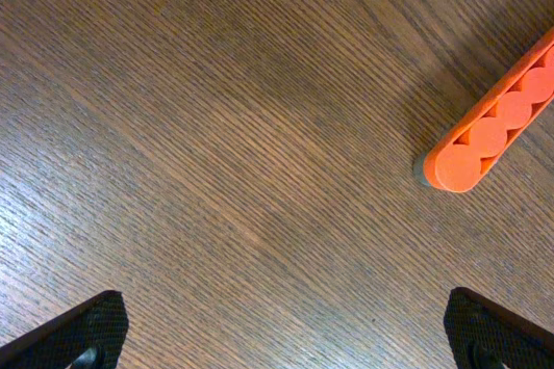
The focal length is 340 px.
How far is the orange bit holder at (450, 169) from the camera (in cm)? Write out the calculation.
True size ≈ 1.9 cm
Opposite edges: (505, 75), (540, 110)
Apparent size = √((540 − 505)² + (110 − 75)²) = 49 px
Distance from the camera = focal length × true size ÷ apparent size = 340 × 1.9 ÷ 49 = 13.2 cm
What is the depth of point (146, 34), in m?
0.134
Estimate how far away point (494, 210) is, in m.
0.152
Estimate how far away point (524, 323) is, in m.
0.070
